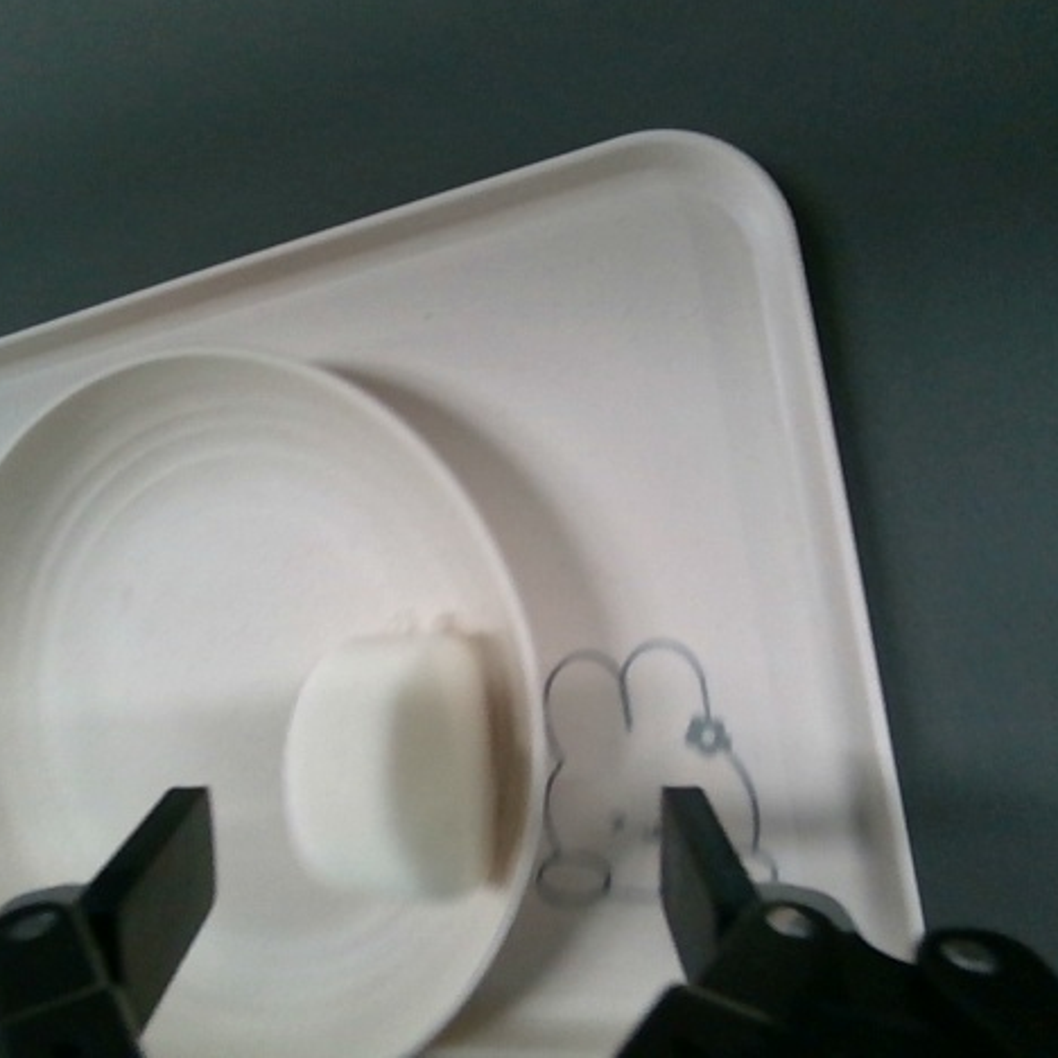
To end up at the plate seen at (134,627), should the tray seen at (695,335) be nudged left or right? left
Could you work out how the bun seen at (392,762) must move to reach the bear drawing seen at (643,753), in terms of the camera's left/right, up/down and forward/back? right by 2.5 inches, up by 0.2 inches, back by 0.6 inches
Is the bun seen at (392,762) wider than what fits between fingers that open to 5 inches? True or false? false
Which direction in the image, down or up, should the bun seen at (392,762) be moved toward the tray seen at (695,335)? up
